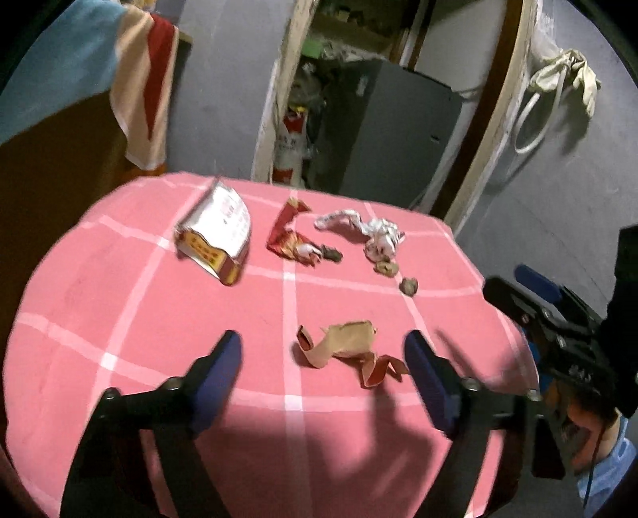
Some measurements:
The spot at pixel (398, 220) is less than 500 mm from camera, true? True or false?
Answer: true
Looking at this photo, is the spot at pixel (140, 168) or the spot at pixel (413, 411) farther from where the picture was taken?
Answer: spot at pixel (140, 168)
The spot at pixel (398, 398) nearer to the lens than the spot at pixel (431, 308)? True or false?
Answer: true
